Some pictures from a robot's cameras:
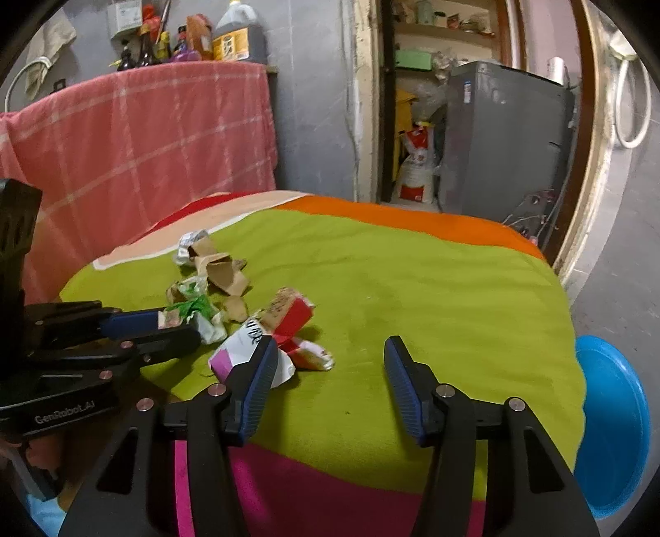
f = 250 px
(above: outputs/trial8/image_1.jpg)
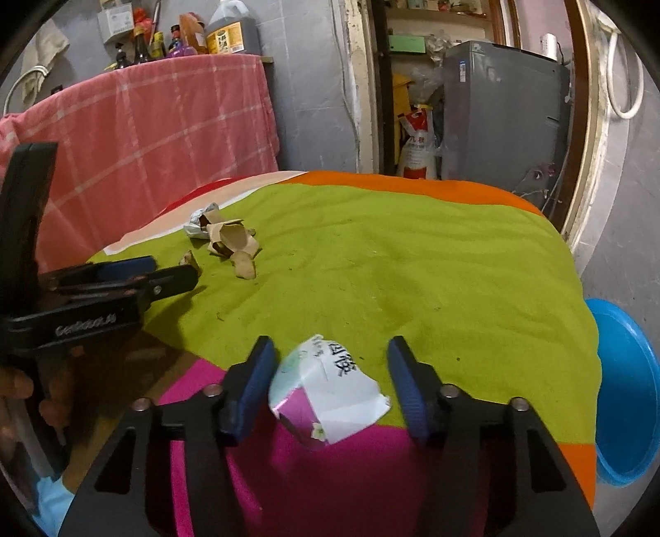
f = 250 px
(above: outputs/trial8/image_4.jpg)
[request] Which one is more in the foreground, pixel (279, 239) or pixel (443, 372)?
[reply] pixel (443, 372)
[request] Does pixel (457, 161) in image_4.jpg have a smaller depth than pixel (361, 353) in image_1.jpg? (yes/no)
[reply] no
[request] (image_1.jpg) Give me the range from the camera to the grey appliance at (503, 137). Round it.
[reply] 0.69 metres
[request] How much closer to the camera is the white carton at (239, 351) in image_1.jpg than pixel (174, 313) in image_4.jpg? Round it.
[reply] 0.03 metres
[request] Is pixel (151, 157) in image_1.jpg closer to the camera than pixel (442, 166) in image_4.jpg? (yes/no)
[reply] yes
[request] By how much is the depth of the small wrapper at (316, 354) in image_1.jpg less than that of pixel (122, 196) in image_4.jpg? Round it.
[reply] 0.12 metres
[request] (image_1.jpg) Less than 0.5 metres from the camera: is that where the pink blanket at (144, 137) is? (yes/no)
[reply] yes
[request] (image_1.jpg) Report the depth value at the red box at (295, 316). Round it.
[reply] 0.14 metres
